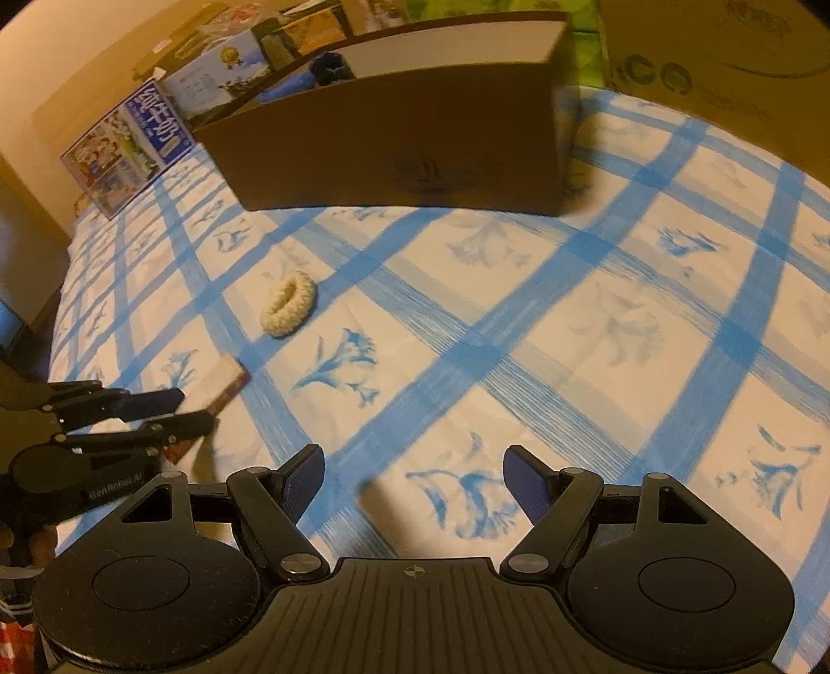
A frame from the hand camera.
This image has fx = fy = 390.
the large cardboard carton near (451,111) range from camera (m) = 0.212
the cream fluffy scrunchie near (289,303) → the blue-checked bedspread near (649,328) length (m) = 0.229
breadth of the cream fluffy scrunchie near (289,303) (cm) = 5.0
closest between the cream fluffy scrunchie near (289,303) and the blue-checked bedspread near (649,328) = blue-checked bedspread
